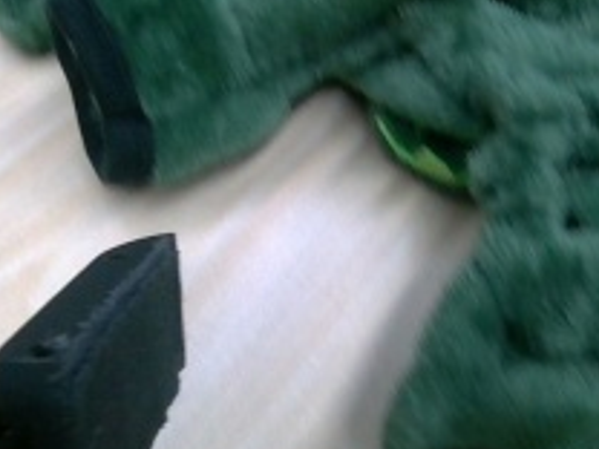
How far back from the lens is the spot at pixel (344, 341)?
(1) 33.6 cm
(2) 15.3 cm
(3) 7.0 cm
2
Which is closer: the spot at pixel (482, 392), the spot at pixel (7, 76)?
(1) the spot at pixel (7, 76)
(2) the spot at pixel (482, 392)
2
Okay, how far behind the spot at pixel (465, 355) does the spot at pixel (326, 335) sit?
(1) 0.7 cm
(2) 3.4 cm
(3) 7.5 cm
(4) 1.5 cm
2
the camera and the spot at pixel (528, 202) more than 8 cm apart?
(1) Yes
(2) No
1
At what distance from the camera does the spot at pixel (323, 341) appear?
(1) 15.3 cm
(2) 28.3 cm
1
